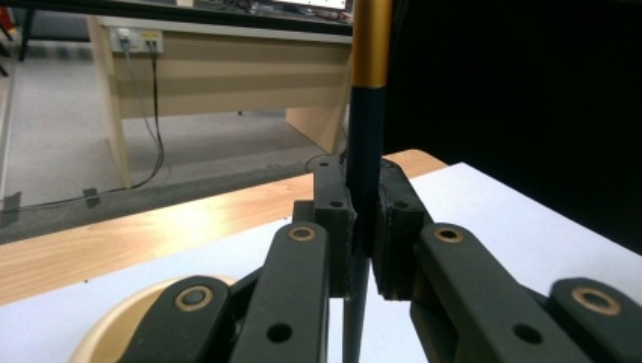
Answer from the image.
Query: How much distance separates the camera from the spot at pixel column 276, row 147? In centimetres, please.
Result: Roughly 211.6 centimetres
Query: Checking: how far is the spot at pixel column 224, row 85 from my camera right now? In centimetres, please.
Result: Roughly 152.8 centimetres
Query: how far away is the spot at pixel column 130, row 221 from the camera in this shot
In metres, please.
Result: Roughly 0.380 metres
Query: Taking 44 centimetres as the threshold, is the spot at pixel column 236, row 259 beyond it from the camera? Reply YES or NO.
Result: NO
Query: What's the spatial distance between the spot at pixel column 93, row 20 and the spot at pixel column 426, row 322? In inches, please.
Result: Roughly 62.8 inches
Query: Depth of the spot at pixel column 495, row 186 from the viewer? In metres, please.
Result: Roughly 0.557 metres
